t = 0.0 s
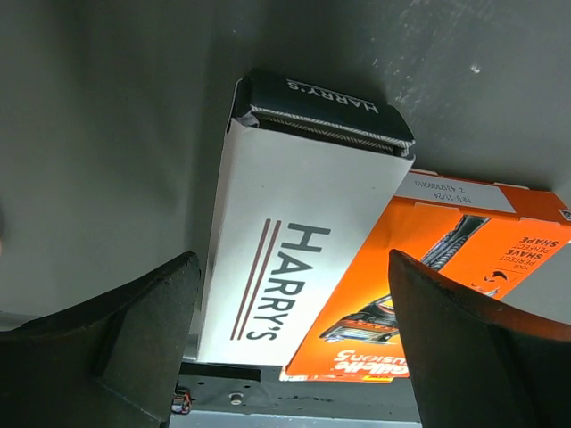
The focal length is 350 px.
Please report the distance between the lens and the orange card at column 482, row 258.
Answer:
6.5 inches
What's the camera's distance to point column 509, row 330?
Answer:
2.6 inches
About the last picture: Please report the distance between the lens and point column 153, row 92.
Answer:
4.8 inches
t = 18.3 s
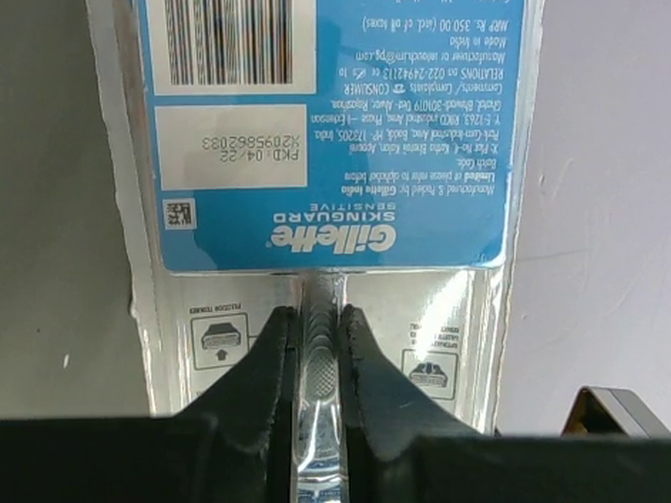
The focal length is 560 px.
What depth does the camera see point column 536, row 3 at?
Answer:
4.5 inches
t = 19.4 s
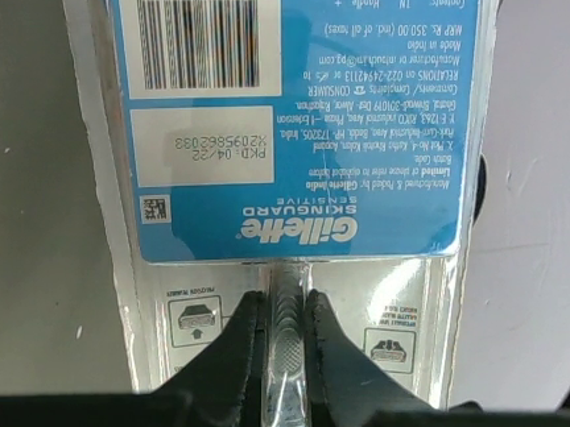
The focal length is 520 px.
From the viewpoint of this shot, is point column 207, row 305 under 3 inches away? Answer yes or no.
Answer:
no
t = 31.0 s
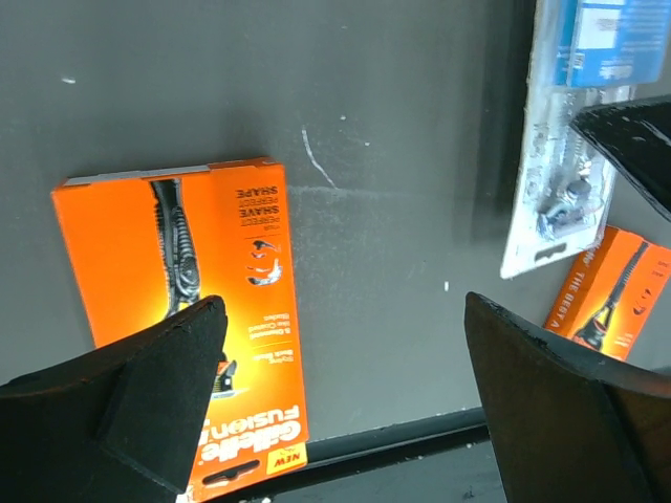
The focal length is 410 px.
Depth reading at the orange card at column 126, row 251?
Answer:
7.3 inches
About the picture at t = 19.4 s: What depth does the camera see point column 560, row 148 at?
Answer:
28.8 inches
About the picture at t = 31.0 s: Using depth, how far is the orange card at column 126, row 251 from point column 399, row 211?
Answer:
6.2 inches
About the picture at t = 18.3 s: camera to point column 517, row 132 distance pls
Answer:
4.8 inches
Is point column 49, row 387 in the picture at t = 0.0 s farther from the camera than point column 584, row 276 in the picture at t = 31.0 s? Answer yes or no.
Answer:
no
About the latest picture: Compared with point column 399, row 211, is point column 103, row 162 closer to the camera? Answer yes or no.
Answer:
yes
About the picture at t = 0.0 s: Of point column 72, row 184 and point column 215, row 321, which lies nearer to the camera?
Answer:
point column 72, row 184
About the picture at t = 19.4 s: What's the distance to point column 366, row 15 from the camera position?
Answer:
4.4 inches
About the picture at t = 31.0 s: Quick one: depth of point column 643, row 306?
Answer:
14.4 inches
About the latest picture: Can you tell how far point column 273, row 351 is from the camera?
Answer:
9.1 inches
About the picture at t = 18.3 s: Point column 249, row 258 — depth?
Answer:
4.9 inches
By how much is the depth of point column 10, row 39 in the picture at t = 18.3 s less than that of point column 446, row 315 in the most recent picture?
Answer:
4.6 inches
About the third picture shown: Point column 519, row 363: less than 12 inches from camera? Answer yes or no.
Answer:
no
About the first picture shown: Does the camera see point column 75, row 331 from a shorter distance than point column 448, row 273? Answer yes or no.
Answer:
yes
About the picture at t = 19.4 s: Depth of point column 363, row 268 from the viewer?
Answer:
5.7 inches
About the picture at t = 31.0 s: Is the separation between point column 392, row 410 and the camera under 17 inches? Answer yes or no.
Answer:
yes
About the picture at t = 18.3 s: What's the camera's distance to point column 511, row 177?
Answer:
4.9 inches
